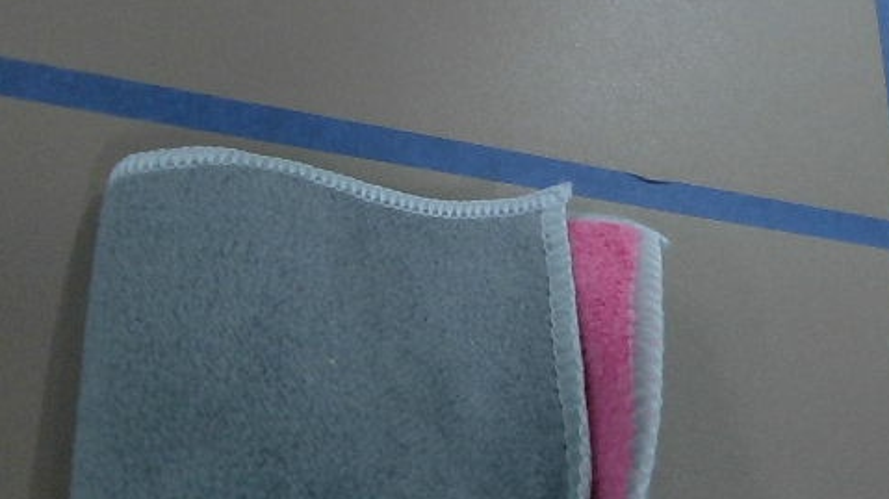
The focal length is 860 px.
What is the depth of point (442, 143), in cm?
23.8
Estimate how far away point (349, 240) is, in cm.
21.0
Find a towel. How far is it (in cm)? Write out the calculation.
Location: (331, 397)
Opposite edges: (84, 368), (581, 368)
Span in the image = 581 - 84 = 497 px
Real span ~ 11.0 cm
Distance from the camera = focal length * real span / span in the image = 860 * 11.0 / 497 = 19.0 cm
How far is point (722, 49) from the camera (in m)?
0.28
